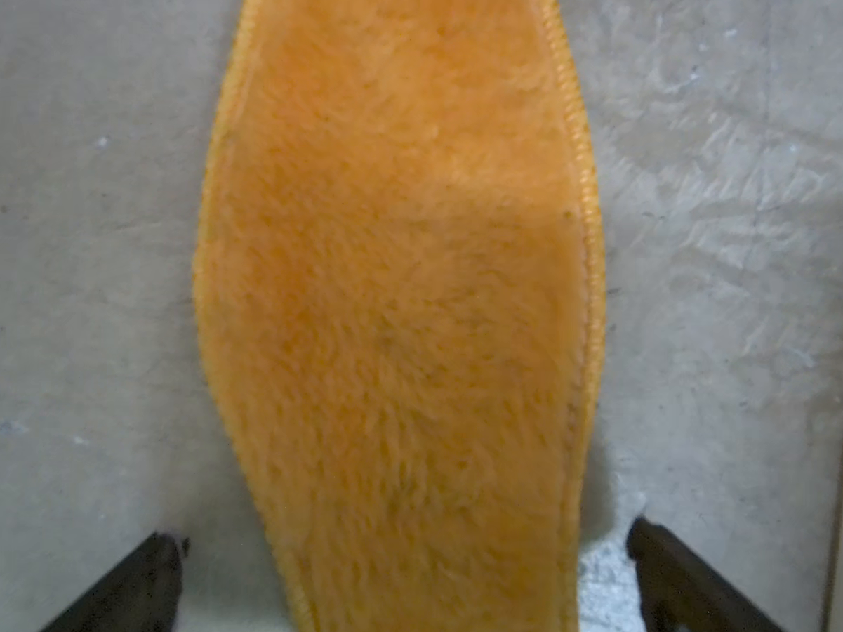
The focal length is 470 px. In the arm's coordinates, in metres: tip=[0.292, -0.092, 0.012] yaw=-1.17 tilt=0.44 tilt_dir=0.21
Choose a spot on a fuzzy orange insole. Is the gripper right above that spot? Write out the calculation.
Fuzzy orange insole: at (400, 267)
Spot straight below the gripper: (414, 540)
Error right in the image ≈ -0.004 m
Error up in the image ≈ 0.055 m
Image right, in the arm's axes = (cos(yaw), sin(yaw)) = (cos(-1.17), sin(-1.17)) = (0.390, -0.921)
Image up, in the arm's axes = (-sin(yaw), cos(yaw)) = (0.921, 0.390)
Move = error right · image right + error up · image up = -0.004 · (0.390, -0.921) + 0.055 · (0.921, 0.390) = (0.049, 0.025) m
Target = tip + move = (0.292, -0.092) + (0.049, 0.025) = (0.341, -0.067) m
Length of the move = √(0.049² + 0.025²) = 0.055 m
Lined up (within 0.02 m)? 0.055 ≥ 0.02, so no
